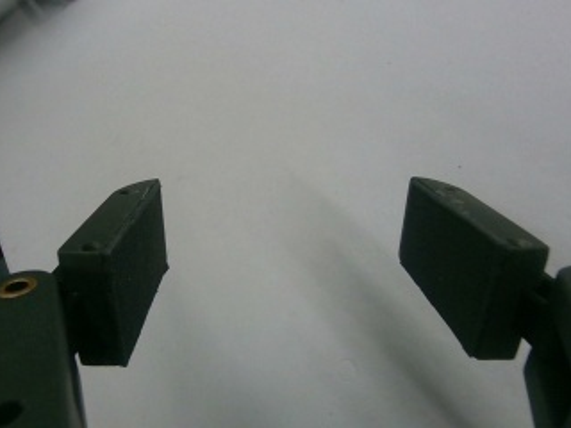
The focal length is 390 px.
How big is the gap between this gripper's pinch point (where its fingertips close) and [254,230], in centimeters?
6.0

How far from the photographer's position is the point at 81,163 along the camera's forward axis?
231mm

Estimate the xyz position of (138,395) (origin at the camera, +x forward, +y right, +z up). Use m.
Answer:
(0.147, -0.057, -0.071)

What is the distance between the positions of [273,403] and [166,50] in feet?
0.777

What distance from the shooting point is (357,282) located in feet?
0.482

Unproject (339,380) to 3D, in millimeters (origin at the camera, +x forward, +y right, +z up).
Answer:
(131, 18, -56)

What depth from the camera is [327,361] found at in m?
0.135

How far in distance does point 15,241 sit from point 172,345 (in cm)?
13.1

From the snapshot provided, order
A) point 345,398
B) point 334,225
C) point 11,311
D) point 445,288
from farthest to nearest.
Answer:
point 334,225, point 345,398, point 445,288, point 11,311

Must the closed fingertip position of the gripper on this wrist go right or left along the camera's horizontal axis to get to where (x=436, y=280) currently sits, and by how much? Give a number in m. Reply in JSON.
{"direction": "right", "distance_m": 0.035}

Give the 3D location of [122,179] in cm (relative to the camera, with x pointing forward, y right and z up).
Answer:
(21.2, -9.2, 2.0)

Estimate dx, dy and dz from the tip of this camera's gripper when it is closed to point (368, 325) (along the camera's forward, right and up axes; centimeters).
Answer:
(2.5, 2.8, -3.3)

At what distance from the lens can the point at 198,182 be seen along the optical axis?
7.65 inches

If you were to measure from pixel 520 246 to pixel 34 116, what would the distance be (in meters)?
0.315

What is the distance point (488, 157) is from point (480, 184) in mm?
13

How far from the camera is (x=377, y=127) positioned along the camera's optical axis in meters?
0.181

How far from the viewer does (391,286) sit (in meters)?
0.143

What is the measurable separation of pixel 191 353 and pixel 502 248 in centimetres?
11.8

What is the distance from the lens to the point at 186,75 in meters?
0.243

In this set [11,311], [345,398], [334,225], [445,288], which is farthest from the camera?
[334,225]

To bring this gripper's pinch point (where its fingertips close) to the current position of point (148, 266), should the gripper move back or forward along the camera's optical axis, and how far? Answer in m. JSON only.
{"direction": "back", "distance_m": 0.023}

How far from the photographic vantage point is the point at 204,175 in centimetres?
19.6

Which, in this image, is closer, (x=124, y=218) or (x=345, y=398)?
(x=124, y=218)

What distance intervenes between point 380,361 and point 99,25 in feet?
1.098

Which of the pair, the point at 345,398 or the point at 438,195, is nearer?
the point at 438,195

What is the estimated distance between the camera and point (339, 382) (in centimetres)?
13.1

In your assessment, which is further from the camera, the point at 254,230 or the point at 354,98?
the point at 354,98
